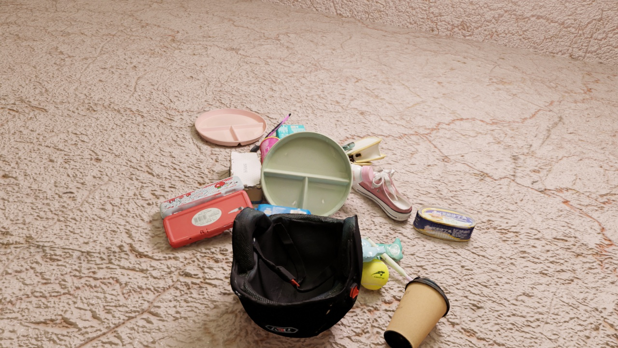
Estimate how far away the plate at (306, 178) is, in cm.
110.9
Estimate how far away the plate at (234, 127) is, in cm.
142.9
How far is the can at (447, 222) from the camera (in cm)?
112.1
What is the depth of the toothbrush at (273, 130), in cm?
137.3
